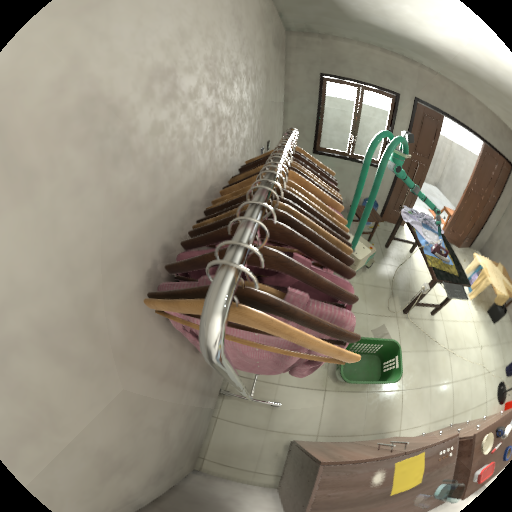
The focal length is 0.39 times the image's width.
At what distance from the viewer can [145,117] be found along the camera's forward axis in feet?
0.95

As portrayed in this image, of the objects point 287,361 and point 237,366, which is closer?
point 287,361

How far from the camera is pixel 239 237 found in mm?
214

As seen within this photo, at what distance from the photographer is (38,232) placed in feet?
0.48

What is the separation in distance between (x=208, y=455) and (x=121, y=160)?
1.80 meters

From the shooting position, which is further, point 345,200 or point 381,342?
point 345,200

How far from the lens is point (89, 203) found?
232mm

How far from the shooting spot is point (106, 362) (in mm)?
287

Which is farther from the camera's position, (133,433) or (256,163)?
(256,163)

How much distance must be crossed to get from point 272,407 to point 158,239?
148.5cm

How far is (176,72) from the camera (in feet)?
1.00

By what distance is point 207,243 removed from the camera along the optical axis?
1.480 ft

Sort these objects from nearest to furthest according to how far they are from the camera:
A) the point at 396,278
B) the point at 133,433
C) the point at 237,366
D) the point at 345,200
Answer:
the point at 133,433
the point at 237,366
the point at 396,278
the point at 345,200

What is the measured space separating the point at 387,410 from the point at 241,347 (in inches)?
64.91

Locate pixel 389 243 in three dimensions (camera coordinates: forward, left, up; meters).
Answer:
(2.362, -1.902, 0.178)

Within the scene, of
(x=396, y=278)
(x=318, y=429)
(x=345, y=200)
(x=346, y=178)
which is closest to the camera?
(x=318, y=429)

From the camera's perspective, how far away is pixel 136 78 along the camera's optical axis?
216 mm

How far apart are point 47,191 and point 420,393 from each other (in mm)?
2506

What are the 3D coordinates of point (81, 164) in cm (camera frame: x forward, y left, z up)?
(19.4, 26.7, 14.0)

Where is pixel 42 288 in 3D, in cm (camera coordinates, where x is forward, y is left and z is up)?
(15.9, 30.5, -4.6)

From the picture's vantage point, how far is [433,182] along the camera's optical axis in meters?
4.62

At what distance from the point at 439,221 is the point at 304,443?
8.090 feet

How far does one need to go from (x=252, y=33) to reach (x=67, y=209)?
1.23 meters
